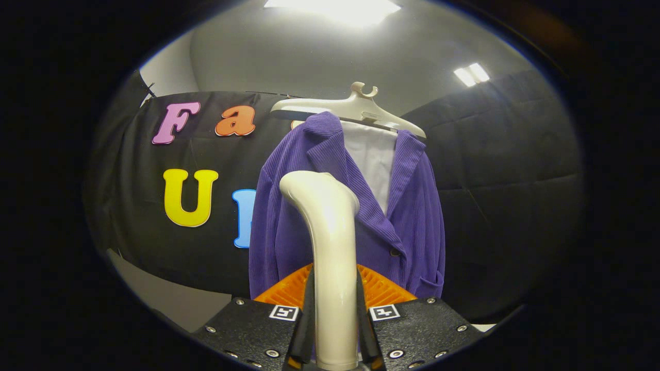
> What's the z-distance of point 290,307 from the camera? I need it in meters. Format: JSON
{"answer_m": 0.064}
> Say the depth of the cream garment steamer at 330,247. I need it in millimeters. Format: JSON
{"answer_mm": 114}
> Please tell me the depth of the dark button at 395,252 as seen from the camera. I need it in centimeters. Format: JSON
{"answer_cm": 25.0}
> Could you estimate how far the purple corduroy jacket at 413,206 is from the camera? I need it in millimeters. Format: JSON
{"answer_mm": 290}
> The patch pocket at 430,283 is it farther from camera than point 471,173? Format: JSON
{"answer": false}
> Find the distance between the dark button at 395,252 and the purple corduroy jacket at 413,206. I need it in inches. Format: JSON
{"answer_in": 4.1}
